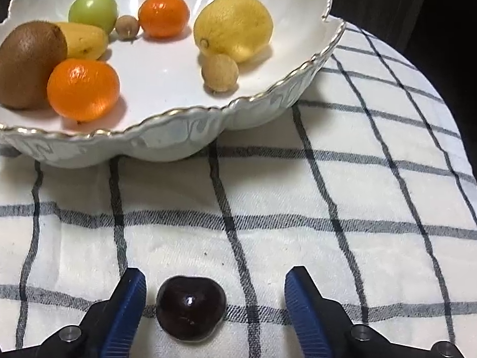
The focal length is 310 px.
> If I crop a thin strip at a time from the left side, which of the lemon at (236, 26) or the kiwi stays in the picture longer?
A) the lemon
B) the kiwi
A
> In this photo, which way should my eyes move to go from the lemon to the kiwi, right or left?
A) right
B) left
B
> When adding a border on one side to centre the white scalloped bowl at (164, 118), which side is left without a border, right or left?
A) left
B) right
B
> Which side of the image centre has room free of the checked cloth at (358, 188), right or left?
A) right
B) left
B
